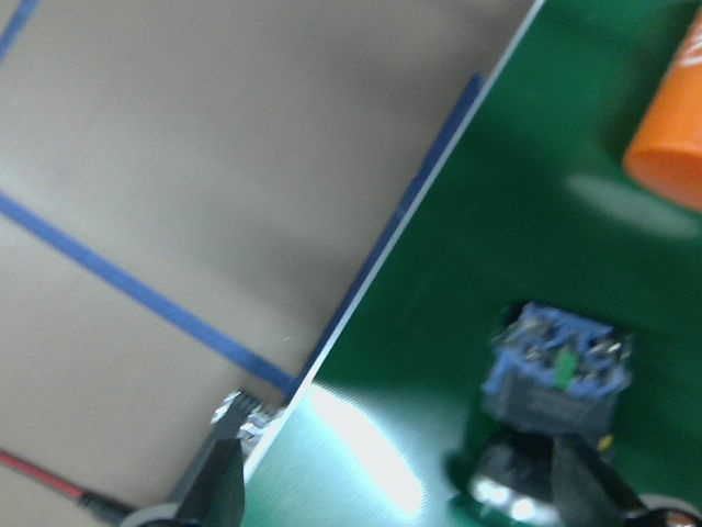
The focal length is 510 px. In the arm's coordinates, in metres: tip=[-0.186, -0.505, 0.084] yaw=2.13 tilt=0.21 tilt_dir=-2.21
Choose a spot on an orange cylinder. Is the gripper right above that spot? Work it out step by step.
Orange cylinder: at (664, 153)
Going straight down, the gripper lands at: (394, 430)
Gap right in the picture ≈ 0.090 m
Gap up in the picture ≈ 0.092 m
Picture right, in the arm's axes = (cos(yaw), sin(yaw)) = (cos(2.13), sin(2.13)) = (-0.531, 0.848)
Picture up, in the arm's axes = (-sin(yaw), cos(yaw)) = (-0.848, -0.531)
Move = gap right · picture right + gap up · picture up = 0.090 · (-0.531, 0.848) + 0.092 · (-0.848, -0.531) = (-0.126, 0.027) m
Target = tip + move = (-0.186, -0.505) + (-0.126, 0.027) = (-0.312, -0.478) m
Length of the move = √((-0.126)² + 0.027²) = 0.129 m
Lined up (within 0.02 m)? 0.129 ≥ 0.02, so no
